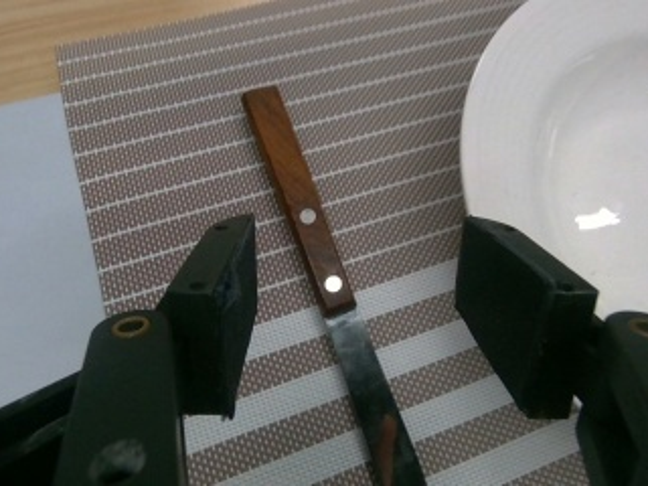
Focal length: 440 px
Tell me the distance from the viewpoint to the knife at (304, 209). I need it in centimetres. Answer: 16.8 centimetres
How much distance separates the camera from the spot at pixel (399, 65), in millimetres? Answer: 207 millimetres
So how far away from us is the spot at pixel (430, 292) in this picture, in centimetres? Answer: 17.2 centimetres
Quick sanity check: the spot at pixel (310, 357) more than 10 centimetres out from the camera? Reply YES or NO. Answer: YES
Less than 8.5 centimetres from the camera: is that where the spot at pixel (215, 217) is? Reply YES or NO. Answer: NO
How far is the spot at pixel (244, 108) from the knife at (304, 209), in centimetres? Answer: 5.9 centimetres
